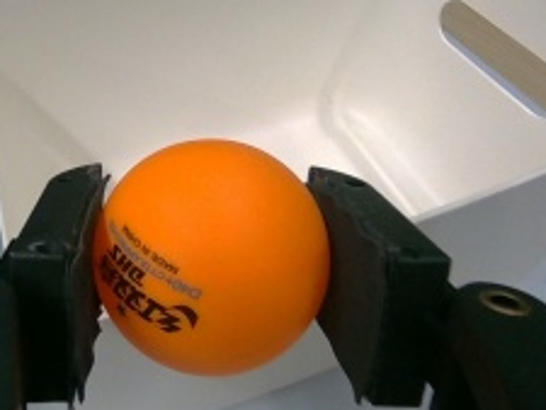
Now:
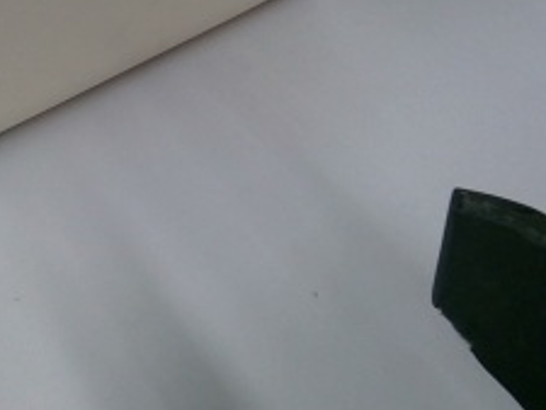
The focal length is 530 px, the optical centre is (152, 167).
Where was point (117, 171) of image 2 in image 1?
out of view
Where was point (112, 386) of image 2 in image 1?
out of view
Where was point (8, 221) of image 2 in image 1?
out of view
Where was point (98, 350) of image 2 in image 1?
out of view
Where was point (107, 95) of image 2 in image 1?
[287, 384]
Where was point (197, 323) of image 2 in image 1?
out of view
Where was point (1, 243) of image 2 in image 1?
out of view
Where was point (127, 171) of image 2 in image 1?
out of view
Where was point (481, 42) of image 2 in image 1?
out of view
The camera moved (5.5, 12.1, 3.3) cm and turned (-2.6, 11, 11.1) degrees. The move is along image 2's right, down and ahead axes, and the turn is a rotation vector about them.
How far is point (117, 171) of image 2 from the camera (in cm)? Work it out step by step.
Same point in image 1: out of view, so can't triangulate
Estimated depth ~ 22.1 cm
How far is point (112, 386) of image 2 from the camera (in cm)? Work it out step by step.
Same point in image 1: out of view, so can't triangulate
Estimated depth ~ 16.9 cm
